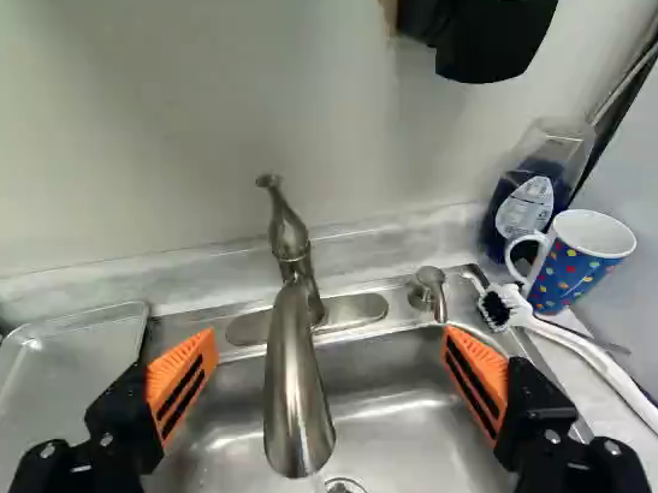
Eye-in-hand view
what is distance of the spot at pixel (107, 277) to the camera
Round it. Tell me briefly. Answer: Close to 43 centimeters.
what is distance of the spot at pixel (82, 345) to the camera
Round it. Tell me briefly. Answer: Close to 44 centimeters.
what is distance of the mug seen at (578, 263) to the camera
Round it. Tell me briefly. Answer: Close to 35 centimeters.
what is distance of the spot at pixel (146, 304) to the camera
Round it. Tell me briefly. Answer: Close to 46 centimeters.
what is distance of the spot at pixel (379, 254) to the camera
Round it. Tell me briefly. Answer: Close to 50 centimeters.
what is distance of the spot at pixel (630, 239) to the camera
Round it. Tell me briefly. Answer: Close to 34 centimeters.
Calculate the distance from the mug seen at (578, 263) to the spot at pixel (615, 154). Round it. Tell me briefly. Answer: It's about 15 centimeters.
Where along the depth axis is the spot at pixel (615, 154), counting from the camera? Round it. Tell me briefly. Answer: Roughly 36 centimeters from the viewpoint.
